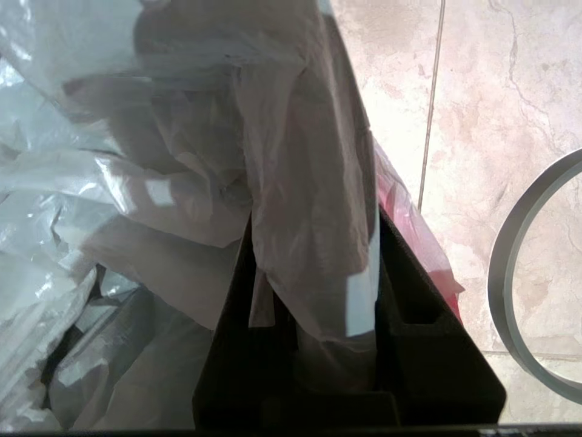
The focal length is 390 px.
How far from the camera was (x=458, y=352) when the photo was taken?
0.235ft

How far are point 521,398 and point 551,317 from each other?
77mm

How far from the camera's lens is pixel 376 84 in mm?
293

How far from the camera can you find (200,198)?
0.524ft

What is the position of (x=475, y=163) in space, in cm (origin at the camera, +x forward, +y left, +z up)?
(30.3, -14.2, 4.2)

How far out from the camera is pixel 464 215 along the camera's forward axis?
307 millimetres

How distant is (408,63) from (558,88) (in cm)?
11.8

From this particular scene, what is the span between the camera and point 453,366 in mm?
69

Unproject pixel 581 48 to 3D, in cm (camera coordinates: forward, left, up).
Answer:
(29.4, -21.9, 12.8)

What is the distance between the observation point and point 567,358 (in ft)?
1.045

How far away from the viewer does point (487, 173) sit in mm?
304

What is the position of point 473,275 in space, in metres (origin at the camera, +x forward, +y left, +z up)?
(0.314, -0.146, -0.046)

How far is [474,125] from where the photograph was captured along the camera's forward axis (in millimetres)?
299

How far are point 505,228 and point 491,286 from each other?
47 millimetres

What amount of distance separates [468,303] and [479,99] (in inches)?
6.35

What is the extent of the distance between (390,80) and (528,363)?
0.827 feet

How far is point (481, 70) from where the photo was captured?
29.4 centimetres

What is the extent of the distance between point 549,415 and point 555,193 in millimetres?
192
